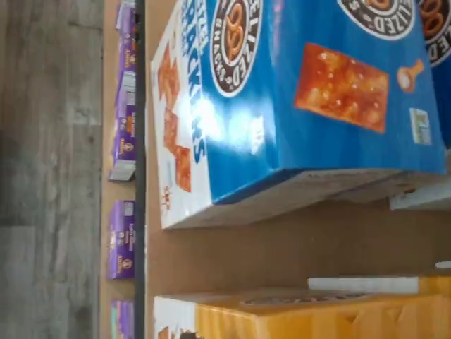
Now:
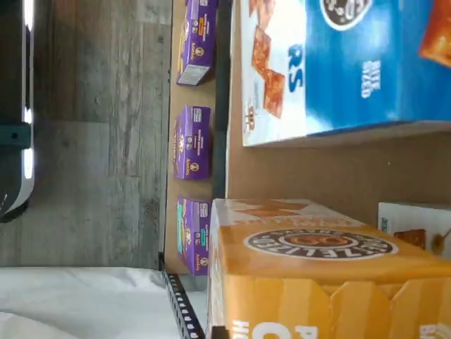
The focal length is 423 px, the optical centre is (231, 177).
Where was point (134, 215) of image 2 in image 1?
[62, 326]
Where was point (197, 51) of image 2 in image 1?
[126, 146]
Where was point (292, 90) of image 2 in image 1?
[197, 161]
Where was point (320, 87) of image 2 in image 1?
[219, 153]
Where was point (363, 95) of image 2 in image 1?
[253, 152]
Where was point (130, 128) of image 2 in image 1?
[59, 229]
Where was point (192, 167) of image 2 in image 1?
[124, 264]
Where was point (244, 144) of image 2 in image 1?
[163, 227]
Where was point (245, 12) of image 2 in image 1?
[156, 98]
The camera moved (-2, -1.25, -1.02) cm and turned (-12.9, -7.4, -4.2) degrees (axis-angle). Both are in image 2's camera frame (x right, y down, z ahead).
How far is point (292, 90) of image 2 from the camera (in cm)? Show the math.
In image 1: (197, 161)
Lens distortion: small
With the camera's turn undone = (197, 161) rotated by (12.9, 7.4, 4.2) degrees = (257, 63)
Shift in x = 257 - 292 = -35 px
Pixels from centre = 257 - 231 = 26 px
Depth = (focal length * move right - pixels from centre * move ahead) / shift = (423 * (-2) - 26 * (-1.02)) / (-35) = (-846 - (-26.52)) / (-35) = -819.48 / (-35) = 23.4 cm
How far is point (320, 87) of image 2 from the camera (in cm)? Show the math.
In image 1: (219, 153)
Lens distortion: small
With the camera's turn undone = (219, 153) rotated by (12.9, 7.4, 4.2) degrees = (280, 55)
Shift in x = 280 - 320 = -40 px
Pixels from centre = 280 - 231 = 49 px
Depth = (focal length * move right - pixels from centre * move ahead) / shift = (423 * (-2) - 49 * (-1.02)) / (-40) = (-846 - (-49.98)) / (-40) = -796.02 / (-40) = 19.9 cm
